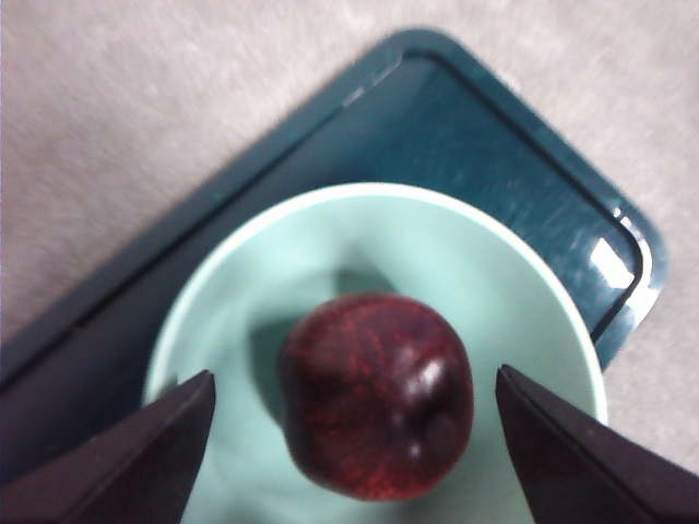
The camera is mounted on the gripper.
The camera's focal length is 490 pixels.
Input: depth from camera for the spot at pixel (x=399, y=270)
I need it in cm. No need to be exact.
Output: Approx. 18 centimeters.
Input: Depth difference? the spot at pixel (x=625, y=360) vs. the spot at pixel (x=572, y=383). I need it in cm. No need to be exact.
Output: Approx. 6 centimeters.
Input: What distance is there between the spot at pixel (x=228, y=124) and the plum seen at (x=378, y=396), in cm? No need to be exact.
Output: Approx. 14 centimeters.
Input: From the camera, how far is the plum seen at (x=378, y=396), in cm? No need to be exact.
Output: Approx. 12 centimeters.
